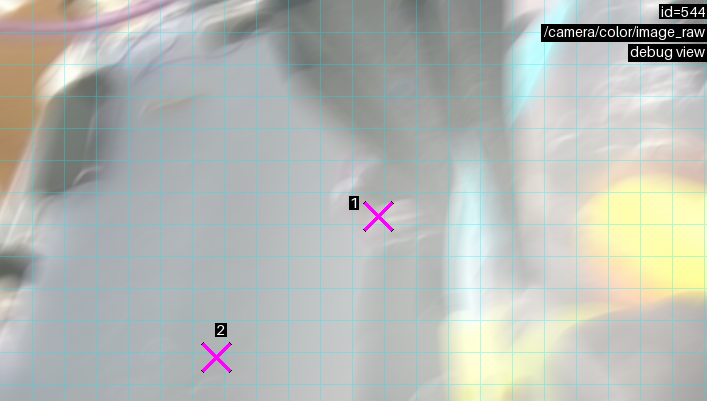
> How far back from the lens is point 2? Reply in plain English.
Looking through the camera, point 2 is about 55.7 cm away.
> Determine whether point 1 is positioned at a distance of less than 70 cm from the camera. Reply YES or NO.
YES
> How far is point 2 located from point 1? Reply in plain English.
Between point 2 and point 1, the distance is 15.2 cm.
